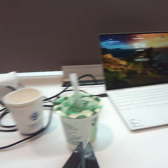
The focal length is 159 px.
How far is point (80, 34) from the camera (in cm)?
66.2
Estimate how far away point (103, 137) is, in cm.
35.5
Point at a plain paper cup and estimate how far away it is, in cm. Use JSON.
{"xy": [24, 110], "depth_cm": 31.5}
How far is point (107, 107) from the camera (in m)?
0.471
